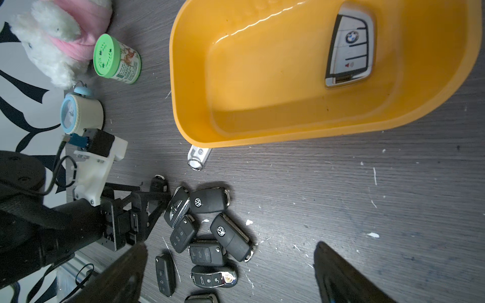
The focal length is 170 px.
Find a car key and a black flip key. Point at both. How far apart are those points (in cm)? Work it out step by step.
Car key: at (233, 239), depth: about 23.4 cm
Black flip key: at (164, 263), depth: about 29.4 cm
Offset in the image plane: about 13.8 cm
Depth offset = 29.4 - 23.4 = 6.0 cm
Total distance = sqrt(offset in the image plane^2 + depth offset^2) = sqrt(13.8^2 + 6.0^2) = 15.0 cm
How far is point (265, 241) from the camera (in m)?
0.230
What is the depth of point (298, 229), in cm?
20.8
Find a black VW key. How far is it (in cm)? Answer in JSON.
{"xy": [206, 251], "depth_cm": 25.5}
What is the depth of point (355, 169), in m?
0.179
